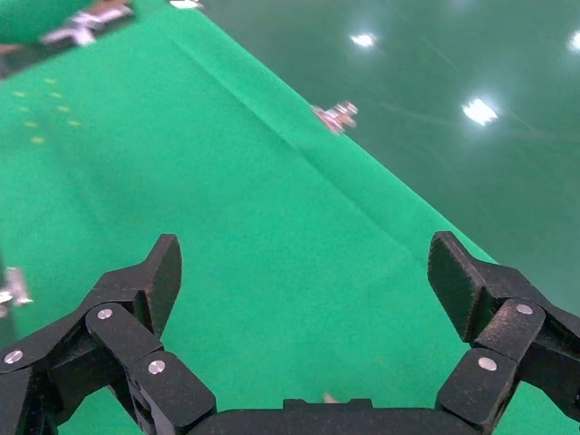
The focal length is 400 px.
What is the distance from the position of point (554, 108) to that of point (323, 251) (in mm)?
413

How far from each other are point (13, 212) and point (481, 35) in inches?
34.39

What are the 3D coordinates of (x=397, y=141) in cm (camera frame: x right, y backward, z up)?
(16.6, -61.7, 11.7)

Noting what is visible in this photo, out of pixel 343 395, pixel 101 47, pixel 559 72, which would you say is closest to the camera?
pixel 343 395

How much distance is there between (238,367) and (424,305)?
0.771ft

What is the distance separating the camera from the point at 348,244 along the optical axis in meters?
0.537

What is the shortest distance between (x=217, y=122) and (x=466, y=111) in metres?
0.414

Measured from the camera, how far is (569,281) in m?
0.468

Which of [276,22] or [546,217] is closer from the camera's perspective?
[546,217]

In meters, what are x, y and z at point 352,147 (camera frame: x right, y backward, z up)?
(0.097, -0.625, 0.110)

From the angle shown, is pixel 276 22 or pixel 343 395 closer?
pixel 343 395

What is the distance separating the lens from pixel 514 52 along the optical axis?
675 mm

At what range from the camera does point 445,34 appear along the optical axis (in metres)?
0.728

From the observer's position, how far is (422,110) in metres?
0.641

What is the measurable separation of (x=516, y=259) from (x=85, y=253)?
1.962 feet

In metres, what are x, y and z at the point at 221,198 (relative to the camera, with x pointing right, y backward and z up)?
(-0.106, -0.611, 0.029)

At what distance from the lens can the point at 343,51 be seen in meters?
0.756

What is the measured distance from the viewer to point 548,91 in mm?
616

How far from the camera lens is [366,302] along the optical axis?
490mm

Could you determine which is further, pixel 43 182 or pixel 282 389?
pixel 43 182

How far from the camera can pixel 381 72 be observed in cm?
70.5

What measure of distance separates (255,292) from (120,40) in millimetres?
738

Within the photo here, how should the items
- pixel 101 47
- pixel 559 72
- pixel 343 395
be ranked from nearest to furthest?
pixel 343 395 < pixel 559 72 < pixel 101 47
